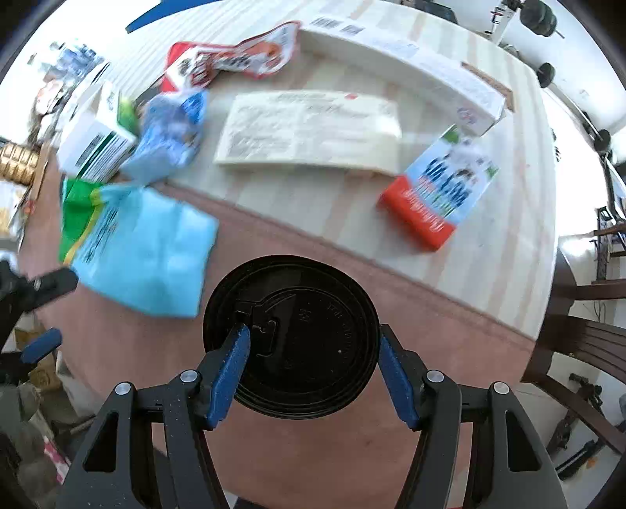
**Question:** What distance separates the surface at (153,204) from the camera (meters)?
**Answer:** Approx. 0.172 meters

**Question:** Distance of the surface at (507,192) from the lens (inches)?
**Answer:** Approx. 6.3 inches

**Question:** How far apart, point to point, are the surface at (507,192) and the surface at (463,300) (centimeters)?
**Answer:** Approx. 11.3 centimeters

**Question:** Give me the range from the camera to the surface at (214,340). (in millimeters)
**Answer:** Approx. 115 millimeters

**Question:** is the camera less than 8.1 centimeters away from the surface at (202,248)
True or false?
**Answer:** False

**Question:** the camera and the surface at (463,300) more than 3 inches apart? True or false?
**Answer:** True

